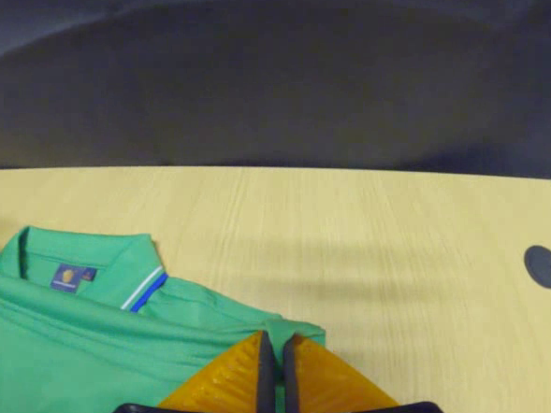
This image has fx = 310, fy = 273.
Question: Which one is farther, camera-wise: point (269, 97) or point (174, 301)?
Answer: point (269, 97)

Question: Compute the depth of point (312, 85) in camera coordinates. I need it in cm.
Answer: 23.5

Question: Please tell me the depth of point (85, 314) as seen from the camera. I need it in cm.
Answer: 15.3

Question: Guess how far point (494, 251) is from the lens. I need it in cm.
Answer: 21.3

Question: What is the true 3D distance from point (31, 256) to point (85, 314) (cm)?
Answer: 11.5

